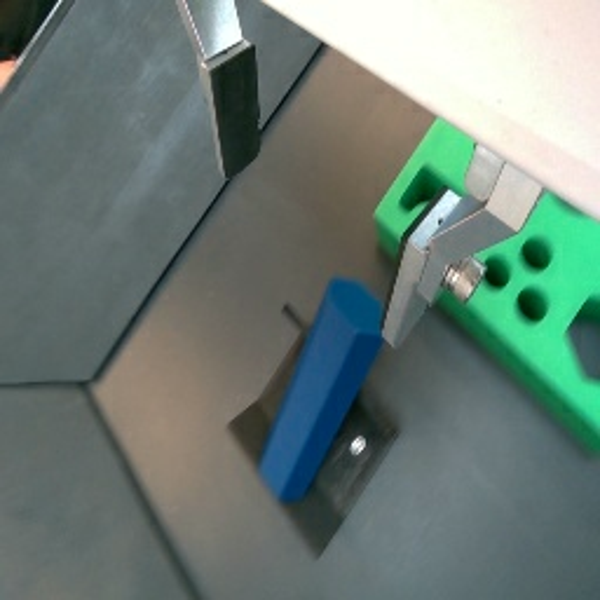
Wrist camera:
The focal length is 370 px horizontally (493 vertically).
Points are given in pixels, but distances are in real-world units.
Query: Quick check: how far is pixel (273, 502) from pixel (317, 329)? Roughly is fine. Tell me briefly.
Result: ~0.17 metres
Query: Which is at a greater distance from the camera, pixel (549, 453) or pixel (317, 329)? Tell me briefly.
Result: Pixel (549, 453) is deeper.
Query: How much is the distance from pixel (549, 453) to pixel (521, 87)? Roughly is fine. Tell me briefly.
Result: Straight line: 0.31 metres.
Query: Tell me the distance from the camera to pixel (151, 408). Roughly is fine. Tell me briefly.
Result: 0.42 metres, roughly.
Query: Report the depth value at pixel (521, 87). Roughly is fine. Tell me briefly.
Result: It's 0.07 metres away.
